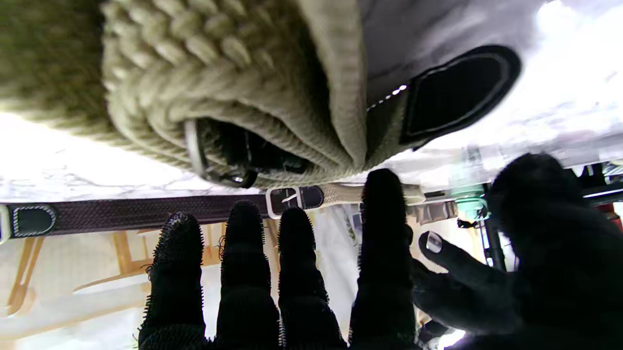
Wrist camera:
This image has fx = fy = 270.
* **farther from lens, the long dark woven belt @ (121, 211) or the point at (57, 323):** The point at (57, 323)
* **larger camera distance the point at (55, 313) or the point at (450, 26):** The point at (55, 313)
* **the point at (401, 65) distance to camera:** 9.8 cm
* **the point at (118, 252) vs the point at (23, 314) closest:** The point at (23, 314)
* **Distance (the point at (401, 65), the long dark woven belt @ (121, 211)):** 32.8 cm
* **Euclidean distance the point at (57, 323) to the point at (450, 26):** 68.8 cm
